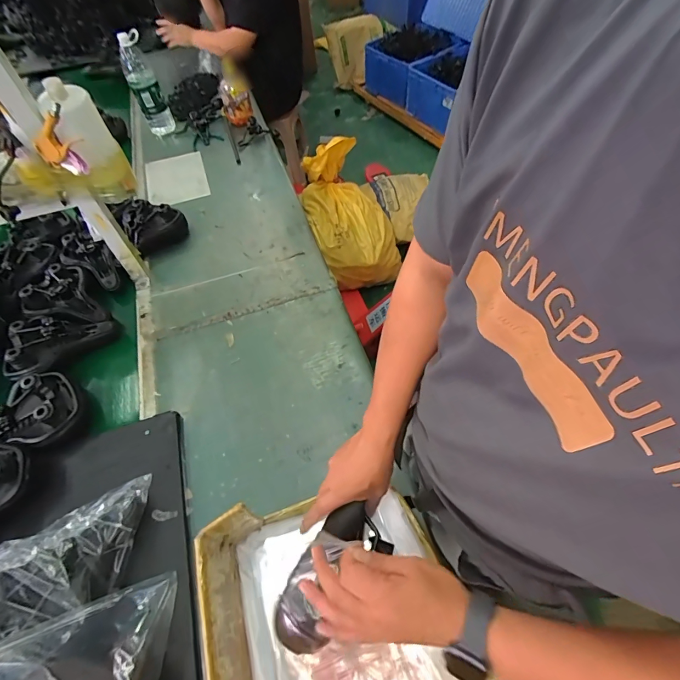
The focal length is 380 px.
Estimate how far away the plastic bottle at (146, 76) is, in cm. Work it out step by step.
Edges: (122, 32), (164, 136)
Physical size ≈ 41.7 cm
Size in the image = √((164 − 122)² + (136 − 32)²) = 112 px
Distance from the camera = focal length × physical size / size in the image = 380 × 41.7 / 112 = 141.5 cm
